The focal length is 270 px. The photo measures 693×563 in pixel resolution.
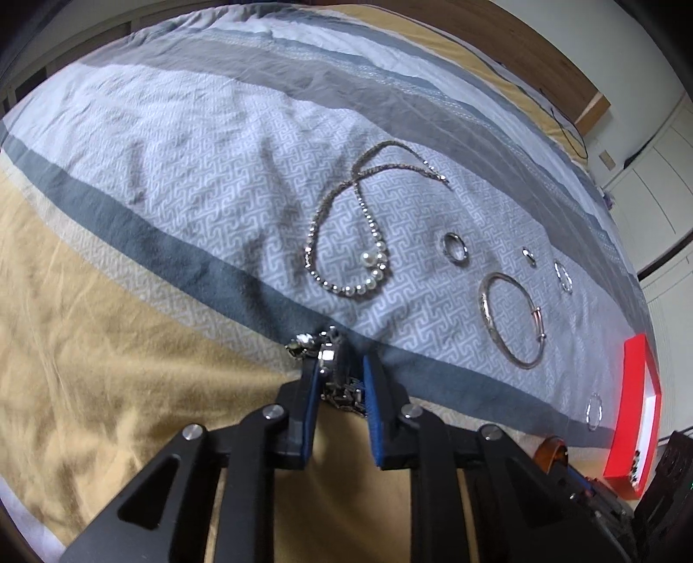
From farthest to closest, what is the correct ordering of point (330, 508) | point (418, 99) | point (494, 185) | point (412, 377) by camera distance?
point (418, 99) > point (494, 185) > point (412, 377) > point (330, 508)

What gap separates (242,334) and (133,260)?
6.6cm

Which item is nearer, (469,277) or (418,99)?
(469,277)

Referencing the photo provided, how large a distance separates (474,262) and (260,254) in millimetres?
130

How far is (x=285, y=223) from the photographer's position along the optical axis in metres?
0.127

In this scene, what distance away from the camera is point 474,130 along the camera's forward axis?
0.271 meters

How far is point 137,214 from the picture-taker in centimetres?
10.5

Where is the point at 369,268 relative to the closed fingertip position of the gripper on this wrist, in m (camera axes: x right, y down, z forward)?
(0.013, -0.046, 0.001)

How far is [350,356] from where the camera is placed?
11.3 centimetres

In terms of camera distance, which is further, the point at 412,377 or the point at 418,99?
the point at 418,99

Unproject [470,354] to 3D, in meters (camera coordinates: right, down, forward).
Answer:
(0.067, 0.033, 0.127)

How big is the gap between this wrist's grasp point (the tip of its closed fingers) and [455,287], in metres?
0.076

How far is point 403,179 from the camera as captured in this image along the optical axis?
0.170 metres

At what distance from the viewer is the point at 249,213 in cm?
12.4

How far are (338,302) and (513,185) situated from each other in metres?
0.252

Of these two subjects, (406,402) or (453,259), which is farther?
(453,259)

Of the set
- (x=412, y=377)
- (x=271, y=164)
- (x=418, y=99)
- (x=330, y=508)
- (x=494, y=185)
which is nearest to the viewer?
(x=330, y=508)

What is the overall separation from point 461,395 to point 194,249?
146 mm

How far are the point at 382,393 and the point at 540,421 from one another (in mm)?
131

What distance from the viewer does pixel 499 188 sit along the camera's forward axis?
0.216 metres

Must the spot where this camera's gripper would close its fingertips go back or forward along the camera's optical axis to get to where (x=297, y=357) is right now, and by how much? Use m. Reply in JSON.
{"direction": "back", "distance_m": 0.026}

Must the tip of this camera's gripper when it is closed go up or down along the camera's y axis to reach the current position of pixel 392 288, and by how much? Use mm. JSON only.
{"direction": "up", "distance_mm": 37}

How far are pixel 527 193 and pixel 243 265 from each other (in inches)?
11.99

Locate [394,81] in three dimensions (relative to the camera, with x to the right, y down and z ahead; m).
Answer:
(0.074, -0.301, 0.289)

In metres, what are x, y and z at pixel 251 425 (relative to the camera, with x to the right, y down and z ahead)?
(-0.027, 0.039, 0.068)

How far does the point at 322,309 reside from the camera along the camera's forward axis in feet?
0.378

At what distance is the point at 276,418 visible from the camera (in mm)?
72
